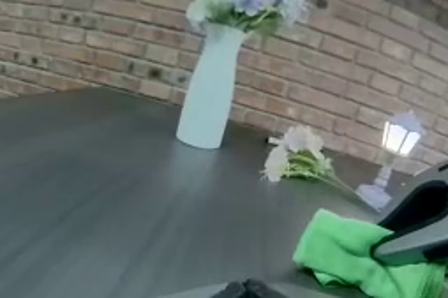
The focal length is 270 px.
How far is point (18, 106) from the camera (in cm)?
44.2
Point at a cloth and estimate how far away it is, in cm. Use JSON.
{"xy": [336, 249], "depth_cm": 23.1}
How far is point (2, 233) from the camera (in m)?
0.17
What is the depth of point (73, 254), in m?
0.18
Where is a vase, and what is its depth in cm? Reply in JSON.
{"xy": [210, 94], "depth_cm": 49.7}
